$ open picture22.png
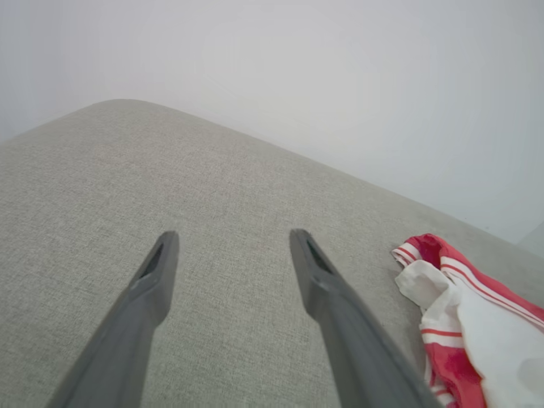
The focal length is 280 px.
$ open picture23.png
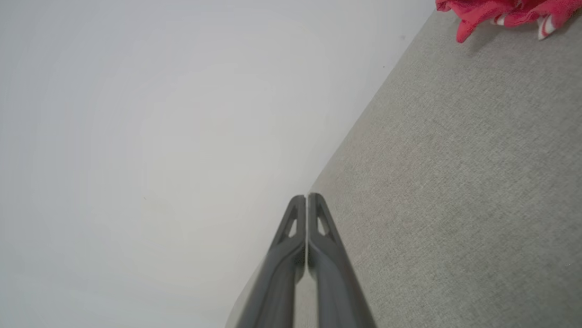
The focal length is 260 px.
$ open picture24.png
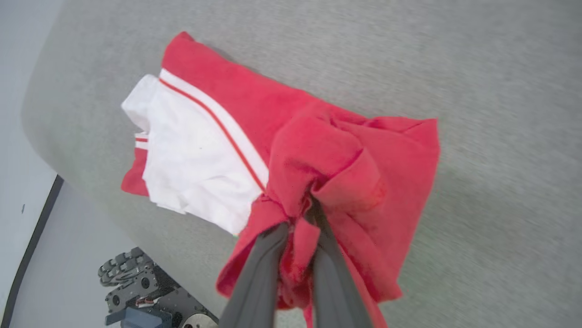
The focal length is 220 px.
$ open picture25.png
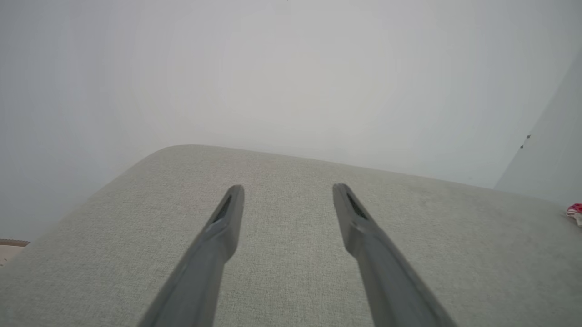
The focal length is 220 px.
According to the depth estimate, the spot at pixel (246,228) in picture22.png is 10.9 inches from the camera.
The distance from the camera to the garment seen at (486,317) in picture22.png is 10.3 inches.
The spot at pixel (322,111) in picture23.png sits 23.8 inches from the camera.
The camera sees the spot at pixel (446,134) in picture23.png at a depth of 8.9 inches.
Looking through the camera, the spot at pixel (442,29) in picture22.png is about 20.6 inches away.
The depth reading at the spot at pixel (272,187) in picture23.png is 27.5 inches.
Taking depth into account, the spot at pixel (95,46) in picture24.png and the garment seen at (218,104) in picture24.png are 11.3 inches apart.
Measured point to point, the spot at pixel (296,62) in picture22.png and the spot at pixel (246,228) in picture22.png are 16.6 inches apart.
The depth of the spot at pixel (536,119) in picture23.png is 6.3 inches.
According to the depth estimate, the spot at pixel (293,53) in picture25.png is 21.3 inches from the camera.
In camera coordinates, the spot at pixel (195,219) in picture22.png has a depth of 10.3 inches.
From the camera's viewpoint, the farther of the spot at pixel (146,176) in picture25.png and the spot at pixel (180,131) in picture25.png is the spot at pixel (180,131) in picture25.png.
